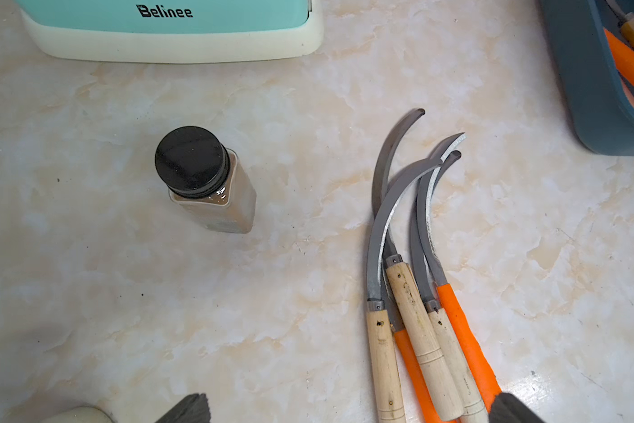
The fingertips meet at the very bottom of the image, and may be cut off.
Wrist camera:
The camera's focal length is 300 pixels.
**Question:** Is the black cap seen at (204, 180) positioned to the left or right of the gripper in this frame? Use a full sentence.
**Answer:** To line up with the black cap seen at (204, 180), the gripper must shift left.

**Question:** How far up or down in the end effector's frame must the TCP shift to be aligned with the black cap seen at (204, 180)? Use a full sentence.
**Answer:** The TCP, moving up or down in the gripper's frame to center on the black cap seen at (204, 180), needs to go 3.5 cm up.

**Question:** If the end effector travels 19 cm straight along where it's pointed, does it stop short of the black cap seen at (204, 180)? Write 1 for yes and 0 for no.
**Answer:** 0

